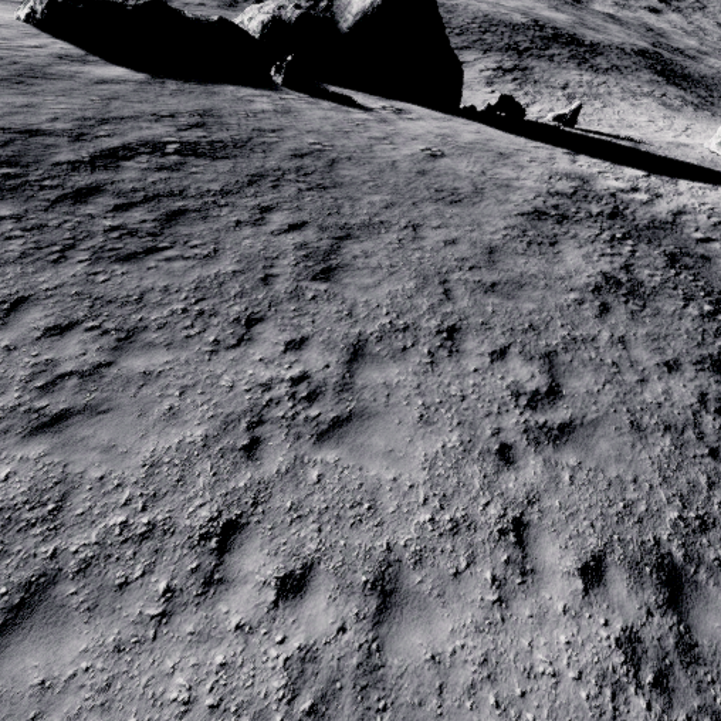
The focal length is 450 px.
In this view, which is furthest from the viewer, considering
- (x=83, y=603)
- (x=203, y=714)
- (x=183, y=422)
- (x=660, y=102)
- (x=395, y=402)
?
(x=660, y=102)

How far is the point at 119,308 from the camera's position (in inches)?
328

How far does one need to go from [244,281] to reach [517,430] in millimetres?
6100

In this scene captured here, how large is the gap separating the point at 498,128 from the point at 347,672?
78.7ft

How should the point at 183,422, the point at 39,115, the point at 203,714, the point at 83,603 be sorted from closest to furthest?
the point at 203,714
the point at 83,603
the point at 183,422
the point at 39,115

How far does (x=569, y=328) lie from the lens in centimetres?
1042

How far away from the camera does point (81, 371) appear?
24.0 feet

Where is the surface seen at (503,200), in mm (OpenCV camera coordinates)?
(4611, -5227, 14472)

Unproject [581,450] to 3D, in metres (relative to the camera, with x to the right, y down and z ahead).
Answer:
(3.80, 1.52, 8.10)

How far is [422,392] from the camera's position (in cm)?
835

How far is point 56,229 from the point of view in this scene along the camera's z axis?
9.44m

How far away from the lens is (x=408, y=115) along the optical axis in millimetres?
19882

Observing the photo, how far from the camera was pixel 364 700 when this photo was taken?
17.1ft

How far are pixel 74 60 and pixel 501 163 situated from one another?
16.9 m

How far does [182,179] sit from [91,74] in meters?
7.97

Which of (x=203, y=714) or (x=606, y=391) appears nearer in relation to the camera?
(x=203, y=714)

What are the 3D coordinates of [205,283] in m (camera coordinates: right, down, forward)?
(-3.23, -1.63, 9.22)

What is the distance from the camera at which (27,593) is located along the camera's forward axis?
5246 millimetres

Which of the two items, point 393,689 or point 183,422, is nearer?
point 393,689

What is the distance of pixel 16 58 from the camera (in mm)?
14741

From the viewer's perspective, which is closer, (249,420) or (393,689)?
(393,689)

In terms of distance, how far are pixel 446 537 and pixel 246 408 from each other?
11.8 ft

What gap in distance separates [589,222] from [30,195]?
15806 mm
